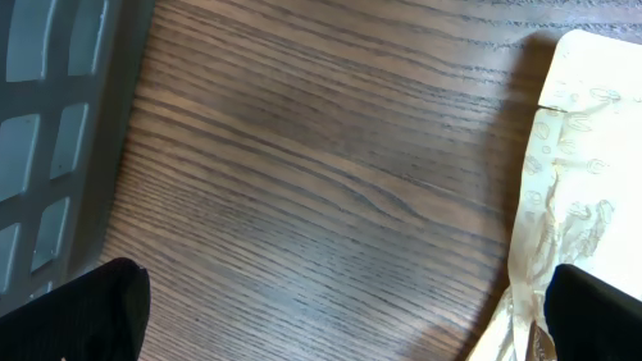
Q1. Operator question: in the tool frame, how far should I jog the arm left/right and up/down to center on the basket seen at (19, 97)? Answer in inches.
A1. 3.4 in left, then 1.3 in up

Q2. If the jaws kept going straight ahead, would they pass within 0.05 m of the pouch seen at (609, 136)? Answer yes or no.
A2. No

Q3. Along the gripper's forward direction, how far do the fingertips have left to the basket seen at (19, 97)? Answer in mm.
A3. 33 mm

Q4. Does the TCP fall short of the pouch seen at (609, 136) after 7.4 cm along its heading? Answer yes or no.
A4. No

